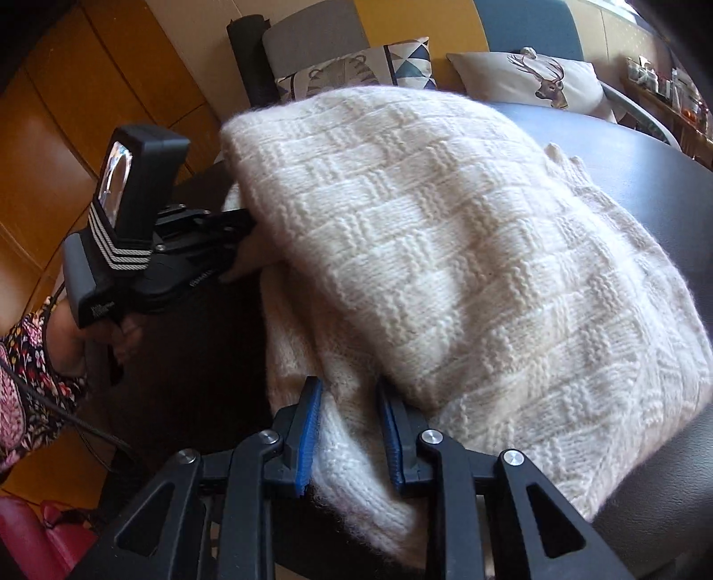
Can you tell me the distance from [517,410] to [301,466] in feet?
0.252

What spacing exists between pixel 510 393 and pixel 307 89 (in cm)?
90.9

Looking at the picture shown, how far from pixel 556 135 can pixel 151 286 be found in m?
0.432

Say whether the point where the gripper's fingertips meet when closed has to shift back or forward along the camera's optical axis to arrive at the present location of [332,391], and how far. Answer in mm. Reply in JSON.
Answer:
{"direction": "back", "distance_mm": 24}

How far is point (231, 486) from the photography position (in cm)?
5.2

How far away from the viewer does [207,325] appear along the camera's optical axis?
223 millimetres

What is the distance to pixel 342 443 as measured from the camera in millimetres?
92

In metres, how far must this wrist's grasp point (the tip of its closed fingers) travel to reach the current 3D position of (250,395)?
0.086

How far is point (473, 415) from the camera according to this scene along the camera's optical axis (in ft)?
0.277

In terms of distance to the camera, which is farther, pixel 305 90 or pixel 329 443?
pixel 305 90

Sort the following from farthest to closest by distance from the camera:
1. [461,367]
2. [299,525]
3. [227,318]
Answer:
[227,318], [299,525], [461,367]

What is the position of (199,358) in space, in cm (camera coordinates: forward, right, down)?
(20.7, -13.1, 4.1)

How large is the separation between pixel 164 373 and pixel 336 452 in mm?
217

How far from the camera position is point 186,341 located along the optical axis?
0.736ft

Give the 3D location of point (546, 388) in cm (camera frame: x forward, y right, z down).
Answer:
(8.2, 7.4, 3.0)

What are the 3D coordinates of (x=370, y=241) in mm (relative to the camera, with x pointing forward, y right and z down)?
(96, 7, -25)

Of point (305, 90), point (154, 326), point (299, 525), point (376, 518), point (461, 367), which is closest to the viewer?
point (376, 518)

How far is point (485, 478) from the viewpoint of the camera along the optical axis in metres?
0.060

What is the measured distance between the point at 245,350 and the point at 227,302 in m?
0.061

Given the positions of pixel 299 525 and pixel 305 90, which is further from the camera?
pixel 305 90

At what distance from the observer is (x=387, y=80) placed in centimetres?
55.4

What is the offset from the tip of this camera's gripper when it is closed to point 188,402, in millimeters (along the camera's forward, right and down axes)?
(59, -136, 39)

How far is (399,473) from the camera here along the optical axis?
0.066m

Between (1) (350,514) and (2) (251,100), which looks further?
(2) (251,100)

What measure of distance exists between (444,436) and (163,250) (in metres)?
0.160

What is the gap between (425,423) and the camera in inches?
3.29

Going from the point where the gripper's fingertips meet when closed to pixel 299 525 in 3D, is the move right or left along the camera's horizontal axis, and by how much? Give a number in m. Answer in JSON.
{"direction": "left", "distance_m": 0.031}
